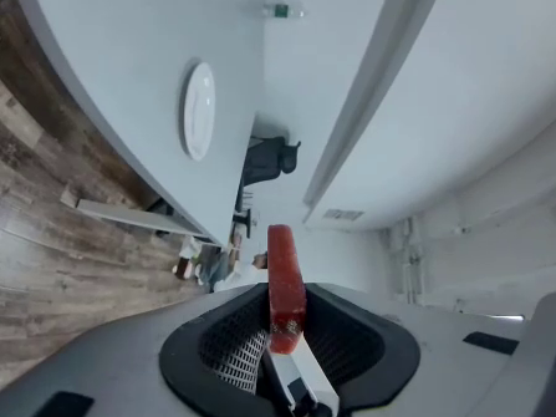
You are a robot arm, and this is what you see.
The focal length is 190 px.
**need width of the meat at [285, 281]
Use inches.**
0.8 inches.

